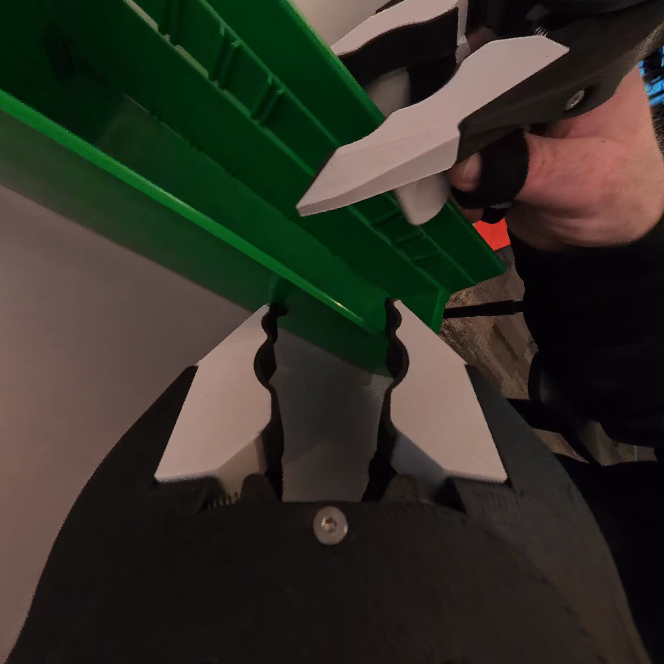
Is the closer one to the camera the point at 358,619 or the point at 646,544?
the point at 358,619

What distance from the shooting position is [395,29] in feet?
0.407

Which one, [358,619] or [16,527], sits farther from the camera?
[16,527]

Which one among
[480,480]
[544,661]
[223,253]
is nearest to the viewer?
[544,661]

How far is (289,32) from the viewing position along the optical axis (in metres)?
0.111

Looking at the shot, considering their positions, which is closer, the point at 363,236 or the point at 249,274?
the point at 249,274

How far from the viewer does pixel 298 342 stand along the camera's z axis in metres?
0.217

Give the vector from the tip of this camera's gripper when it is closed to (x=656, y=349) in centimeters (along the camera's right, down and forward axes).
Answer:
(24.5, 2.9, 5.9)

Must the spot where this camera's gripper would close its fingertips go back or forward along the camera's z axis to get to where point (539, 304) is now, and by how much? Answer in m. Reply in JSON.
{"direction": "forward", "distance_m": 0.083}

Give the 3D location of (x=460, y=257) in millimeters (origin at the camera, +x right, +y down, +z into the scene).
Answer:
(90, -52, 195)

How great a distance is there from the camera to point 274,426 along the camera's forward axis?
74mm

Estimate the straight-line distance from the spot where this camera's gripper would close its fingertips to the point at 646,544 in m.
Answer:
0.345

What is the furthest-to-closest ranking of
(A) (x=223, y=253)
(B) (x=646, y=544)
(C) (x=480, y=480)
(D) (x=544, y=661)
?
(B) (x=646, y=544) > (A) (x=223, y=253) > (C) (x=480, y=480) > (D) (x=544, y=661)

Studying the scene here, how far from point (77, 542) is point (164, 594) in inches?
0.90

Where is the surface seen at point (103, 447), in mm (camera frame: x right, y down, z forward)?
(-122, 62, 148)

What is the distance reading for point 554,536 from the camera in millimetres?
51

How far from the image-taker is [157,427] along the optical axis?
0.071 meters

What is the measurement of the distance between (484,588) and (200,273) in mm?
155

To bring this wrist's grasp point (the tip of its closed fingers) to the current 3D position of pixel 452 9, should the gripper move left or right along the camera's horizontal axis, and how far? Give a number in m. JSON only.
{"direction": "right", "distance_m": 0.050}

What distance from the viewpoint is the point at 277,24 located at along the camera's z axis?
0.360 ft

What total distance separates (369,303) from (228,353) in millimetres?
174

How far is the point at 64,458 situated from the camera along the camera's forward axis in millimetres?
140

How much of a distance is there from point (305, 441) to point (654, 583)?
0.976ft

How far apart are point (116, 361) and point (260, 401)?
124mm

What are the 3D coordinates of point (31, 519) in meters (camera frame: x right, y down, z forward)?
(-0.143, 0.089, 0.132)

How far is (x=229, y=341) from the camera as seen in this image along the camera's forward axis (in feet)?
0.336

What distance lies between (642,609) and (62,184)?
44.6cm
